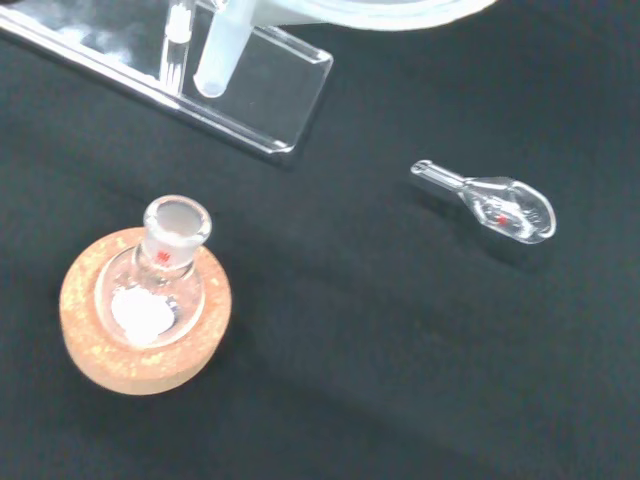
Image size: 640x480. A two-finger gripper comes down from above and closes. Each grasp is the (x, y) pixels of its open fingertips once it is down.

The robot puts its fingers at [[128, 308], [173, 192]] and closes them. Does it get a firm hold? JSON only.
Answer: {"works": true}

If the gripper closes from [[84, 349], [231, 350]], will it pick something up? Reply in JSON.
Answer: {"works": false, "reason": "slips"}

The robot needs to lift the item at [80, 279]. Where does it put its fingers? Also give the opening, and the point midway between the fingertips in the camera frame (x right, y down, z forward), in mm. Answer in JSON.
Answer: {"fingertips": [[93, 231], [242, 242]], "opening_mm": 66, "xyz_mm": [-70, -2, 280]}

